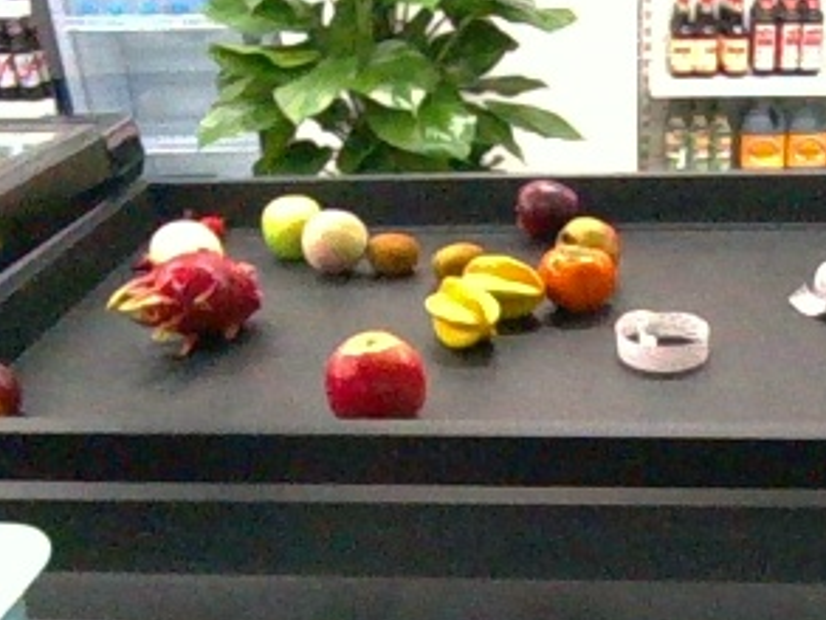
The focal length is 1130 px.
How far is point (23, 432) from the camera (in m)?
0.925
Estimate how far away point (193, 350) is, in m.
1.203
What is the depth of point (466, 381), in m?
1.129
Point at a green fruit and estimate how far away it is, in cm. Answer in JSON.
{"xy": [283, 221], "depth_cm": 142.4}
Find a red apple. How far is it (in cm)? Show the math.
Pixel: (376, 370)
Opposite edges: (324, 376), (423, 372)
Size in pixels = sqrt((423 - 324)^2 + (376 - 372)^2) = 99 px
Physical size: about 9.0 cm
Distance = focal length * physical size / size in pixels = 1130 * 9.0 / 99 = 102.7 cm
